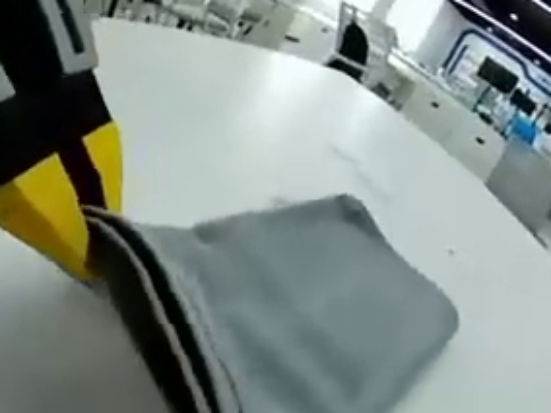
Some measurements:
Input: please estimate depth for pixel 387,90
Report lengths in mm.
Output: Roughly 2999 millimeters.
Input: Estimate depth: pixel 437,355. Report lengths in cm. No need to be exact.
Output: 32 centimeters or so.
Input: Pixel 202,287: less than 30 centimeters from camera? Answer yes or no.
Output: yes
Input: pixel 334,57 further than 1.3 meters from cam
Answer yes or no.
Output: yes
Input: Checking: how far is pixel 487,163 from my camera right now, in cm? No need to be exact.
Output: Somewhere near 235 centimeters.
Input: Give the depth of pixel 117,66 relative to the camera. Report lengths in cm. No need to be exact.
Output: Somewhere near 49 centimeters.
